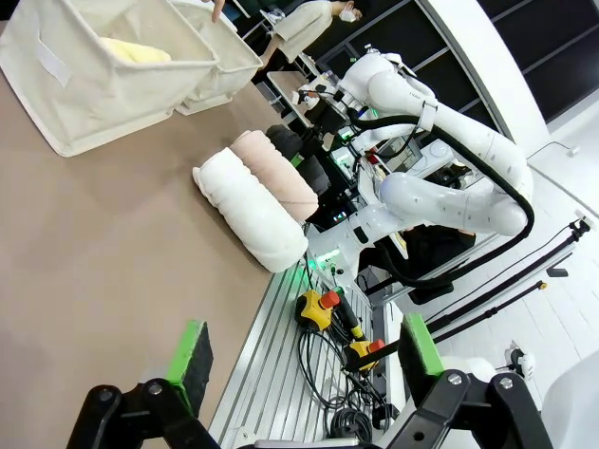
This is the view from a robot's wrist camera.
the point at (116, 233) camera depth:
0.3 m
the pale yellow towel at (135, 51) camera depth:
0.4 m
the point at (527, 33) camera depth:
3.5 m
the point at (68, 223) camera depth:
0.3 m
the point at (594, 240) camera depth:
2.3 m
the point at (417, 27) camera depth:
4.0 m
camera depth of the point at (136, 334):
0.3 m
